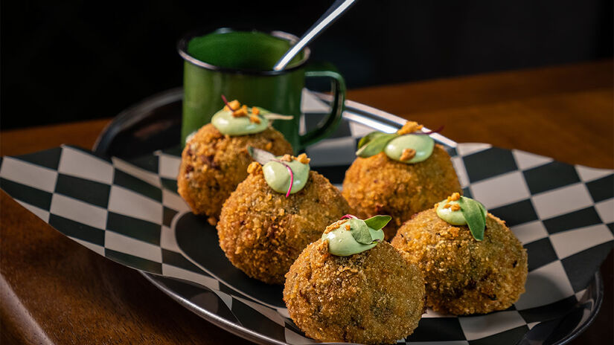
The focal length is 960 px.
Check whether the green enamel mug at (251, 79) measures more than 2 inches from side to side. yes
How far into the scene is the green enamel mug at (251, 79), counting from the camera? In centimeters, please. 45 centimeters
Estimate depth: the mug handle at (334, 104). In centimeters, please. 48 centimeters
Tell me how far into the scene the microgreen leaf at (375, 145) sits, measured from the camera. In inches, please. 17 inches
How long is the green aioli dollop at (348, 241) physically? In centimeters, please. 2 centimeters
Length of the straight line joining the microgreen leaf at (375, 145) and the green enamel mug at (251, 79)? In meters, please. 0.07 meters
